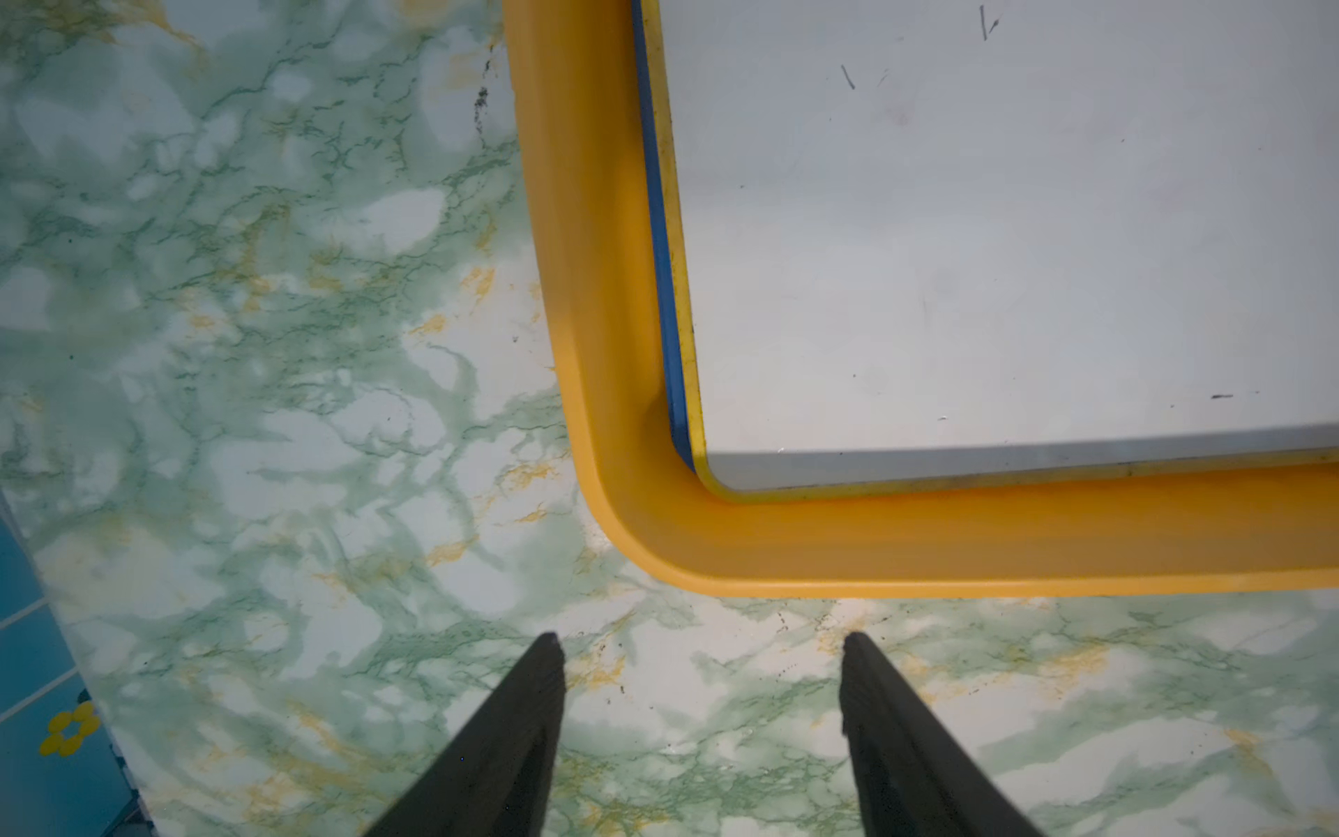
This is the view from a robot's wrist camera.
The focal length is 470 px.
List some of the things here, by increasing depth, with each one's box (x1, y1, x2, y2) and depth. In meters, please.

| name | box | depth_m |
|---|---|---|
| yellow plastic tray | [504, 0, 1339, 597] | 0.143 |
| white board | [661, 0, 1339, 490] | 0.174 |

